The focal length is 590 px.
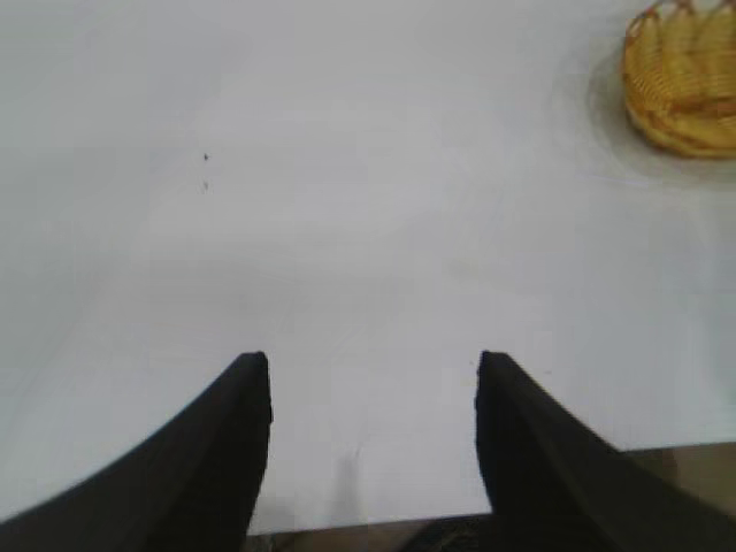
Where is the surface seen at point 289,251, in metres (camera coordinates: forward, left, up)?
(0.360, 0.052, 0.006)

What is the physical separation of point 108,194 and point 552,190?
10.99 inches

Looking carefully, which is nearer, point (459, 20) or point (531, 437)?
point (531, 437)

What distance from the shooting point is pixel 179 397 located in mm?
323

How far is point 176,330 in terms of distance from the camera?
1.107 ft

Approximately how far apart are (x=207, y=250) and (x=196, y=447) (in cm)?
28.5

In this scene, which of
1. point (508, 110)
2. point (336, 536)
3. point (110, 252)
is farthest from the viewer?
point (508, 110)

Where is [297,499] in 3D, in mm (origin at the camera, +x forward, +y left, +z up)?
(306, 40, -123)

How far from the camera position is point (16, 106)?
38.9 cm

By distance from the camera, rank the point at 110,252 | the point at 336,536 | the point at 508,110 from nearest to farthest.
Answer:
1. the point at 336,536
2. the point at 110,252
3. the point at 508,110

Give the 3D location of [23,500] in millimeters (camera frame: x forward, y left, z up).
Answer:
(300, 176, -120)

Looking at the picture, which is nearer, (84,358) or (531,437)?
(531,437)

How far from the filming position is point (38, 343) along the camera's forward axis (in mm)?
331

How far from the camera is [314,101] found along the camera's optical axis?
0.402 m

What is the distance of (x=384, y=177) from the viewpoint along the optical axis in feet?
1.255

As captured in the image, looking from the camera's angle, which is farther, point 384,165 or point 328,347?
point 384,165

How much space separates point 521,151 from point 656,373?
0.160 m

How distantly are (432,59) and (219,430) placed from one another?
378mm

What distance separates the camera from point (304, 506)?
1.001 feet

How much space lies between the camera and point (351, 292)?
0.351m

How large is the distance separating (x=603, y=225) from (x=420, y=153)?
12.5 cm

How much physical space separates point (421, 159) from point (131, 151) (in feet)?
0.609

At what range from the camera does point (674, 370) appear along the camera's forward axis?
34.2cm
